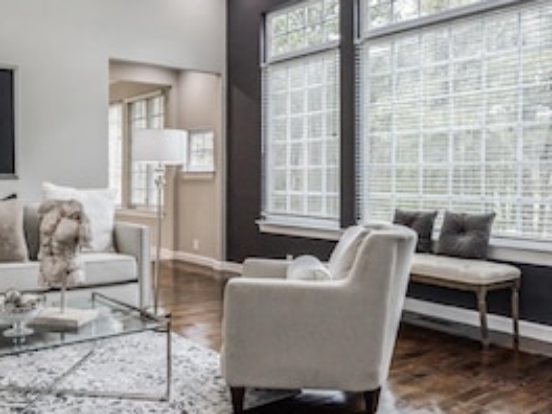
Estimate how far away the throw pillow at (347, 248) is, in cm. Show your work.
Edge pixels: (358, 225), (332, 279)
True size ≈ 30.3 cm
Apparent size = √((358 - 332)² + (279 - 225)²) = 60 px
Focal length ≈ 620 px
Distance from the camera = focal length · true size / apparent size = 620 · 30.3 / 60 = 313.1 cm
